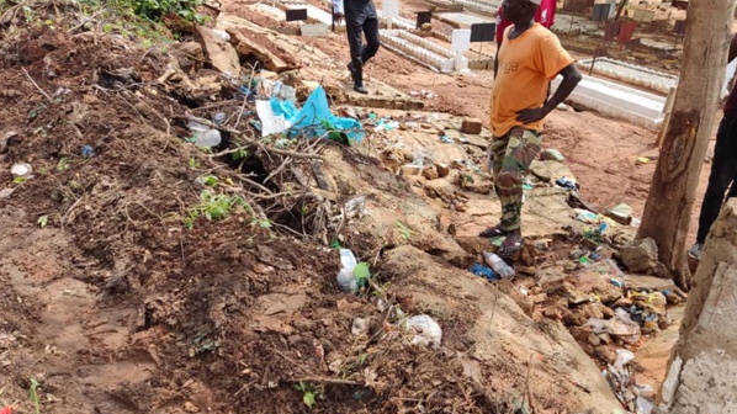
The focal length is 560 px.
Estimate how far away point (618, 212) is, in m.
5.492
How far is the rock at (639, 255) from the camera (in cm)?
418.0
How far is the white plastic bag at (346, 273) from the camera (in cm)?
277.5
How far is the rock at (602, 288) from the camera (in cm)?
394.5
